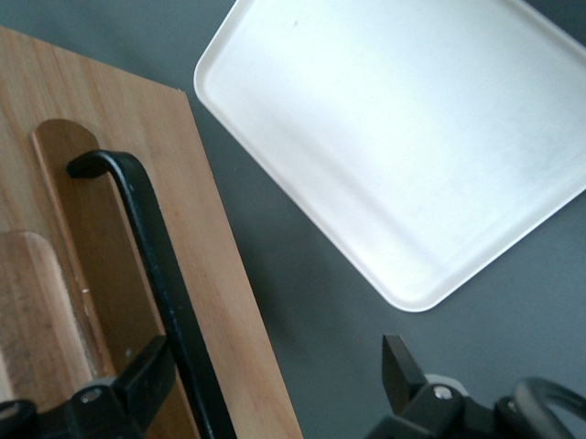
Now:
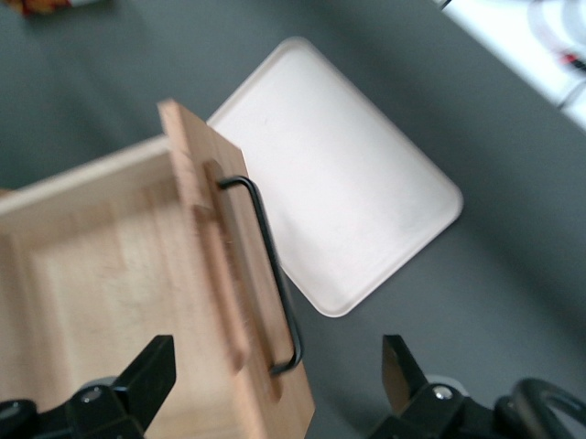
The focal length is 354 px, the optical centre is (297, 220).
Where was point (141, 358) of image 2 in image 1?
on the gripper
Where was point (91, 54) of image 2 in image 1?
out of view
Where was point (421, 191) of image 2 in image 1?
[566, 106]
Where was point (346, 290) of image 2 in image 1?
[432, 272]
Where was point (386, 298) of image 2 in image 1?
[498, 285]
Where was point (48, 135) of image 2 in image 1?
hidden
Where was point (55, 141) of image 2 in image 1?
hidden
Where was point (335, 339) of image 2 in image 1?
[416, 342]
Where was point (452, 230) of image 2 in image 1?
out of view
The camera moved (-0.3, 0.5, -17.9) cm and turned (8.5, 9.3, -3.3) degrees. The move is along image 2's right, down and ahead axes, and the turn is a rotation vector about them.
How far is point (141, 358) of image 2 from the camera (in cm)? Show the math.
In image 1: it moves with the camera, so can't triangulate
Depth by eye ≈ 12.1 cm
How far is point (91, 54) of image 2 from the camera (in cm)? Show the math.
In image 1: out of view, so can't triangulate
Depth by eye ≈ 65.9 cm
